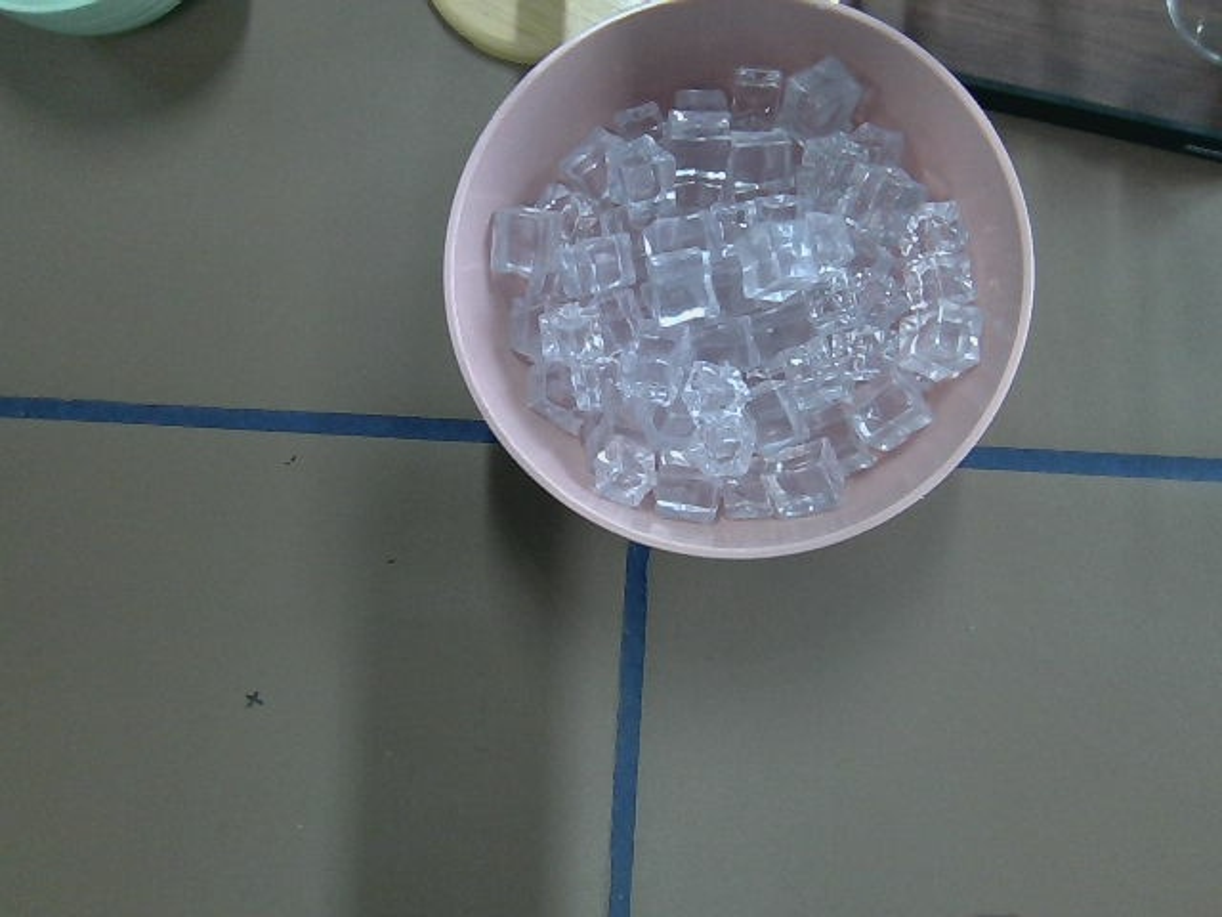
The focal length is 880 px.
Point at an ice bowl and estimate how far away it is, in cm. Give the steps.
Position in the image: (659, 48)
Opposite edges: (443, 278), (1032, 278)
Apparent size = 1032 - 443 = 589 px
True size: about 20.4 cm
Distance = focal length * true size / apparent size = 880 * 20.4 / 589 = 30.5 cm
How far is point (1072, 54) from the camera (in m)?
0.399
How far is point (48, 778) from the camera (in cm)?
39.2
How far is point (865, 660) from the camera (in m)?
0.385
